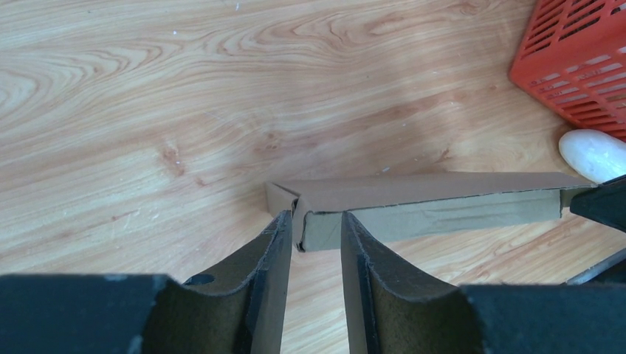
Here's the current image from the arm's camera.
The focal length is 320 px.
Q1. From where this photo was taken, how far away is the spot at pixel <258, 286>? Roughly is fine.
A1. That's 3 inches.

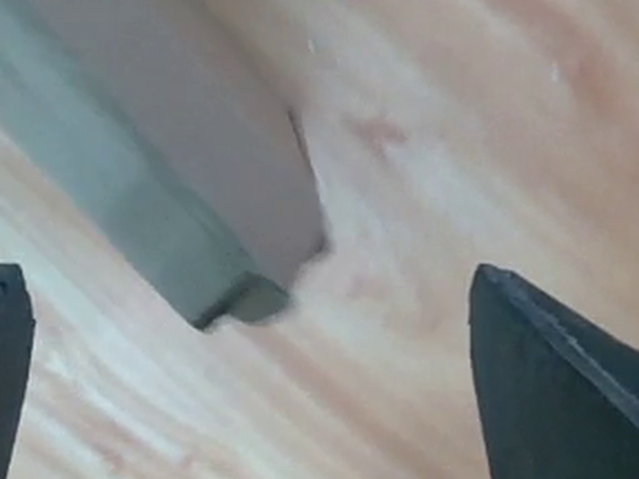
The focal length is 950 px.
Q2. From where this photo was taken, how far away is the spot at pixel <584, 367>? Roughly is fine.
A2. That's 4 inches.

